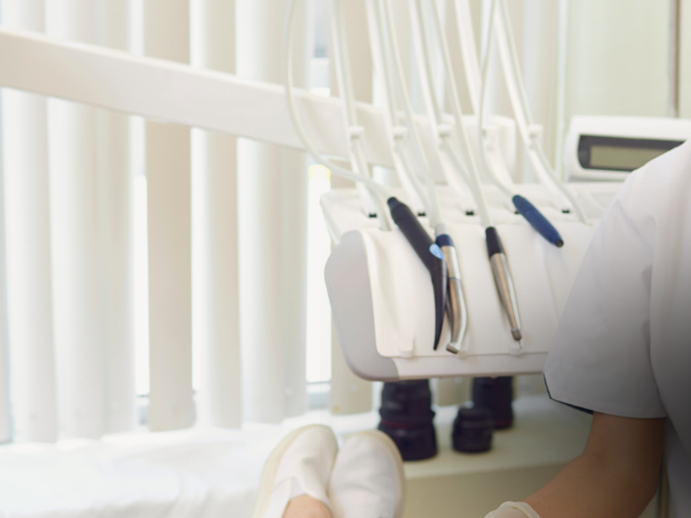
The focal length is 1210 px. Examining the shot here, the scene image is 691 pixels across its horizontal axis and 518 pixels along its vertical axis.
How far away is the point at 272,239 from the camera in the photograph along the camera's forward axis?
2.09 m

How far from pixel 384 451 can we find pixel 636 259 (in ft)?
1.25

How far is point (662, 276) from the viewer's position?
3.79 ft

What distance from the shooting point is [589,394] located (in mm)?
1189

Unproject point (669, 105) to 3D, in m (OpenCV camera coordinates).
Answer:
(0.54, -0.26, 2.01)

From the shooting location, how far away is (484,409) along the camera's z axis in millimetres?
2071

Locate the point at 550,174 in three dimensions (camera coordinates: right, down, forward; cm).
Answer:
(26, -11, 153)

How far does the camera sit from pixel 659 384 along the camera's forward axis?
117 cm

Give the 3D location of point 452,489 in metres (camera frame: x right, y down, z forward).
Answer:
(0.17, 0.37, 1.97)

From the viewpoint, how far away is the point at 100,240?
202 centimetres

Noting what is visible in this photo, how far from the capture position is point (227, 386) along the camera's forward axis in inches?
83.4

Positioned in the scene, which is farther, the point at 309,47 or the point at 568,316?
the point at 309,47

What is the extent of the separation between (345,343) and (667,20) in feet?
3.65

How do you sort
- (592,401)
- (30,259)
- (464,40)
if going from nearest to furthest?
(592,401), (464,40), (30,259)

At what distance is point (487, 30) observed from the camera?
1440 mm

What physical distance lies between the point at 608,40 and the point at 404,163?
86 cm

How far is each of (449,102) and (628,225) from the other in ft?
3.04

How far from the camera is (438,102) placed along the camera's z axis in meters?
1.58

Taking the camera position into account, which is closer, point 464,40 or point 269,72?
point 464,40

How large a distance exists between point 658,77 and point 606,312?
1.11m

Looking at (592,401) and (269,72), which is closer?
(592,401)

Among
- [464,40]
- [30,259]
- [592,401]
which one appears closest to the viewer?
[592,401]

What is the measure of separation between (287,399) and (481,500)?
1.33 ft
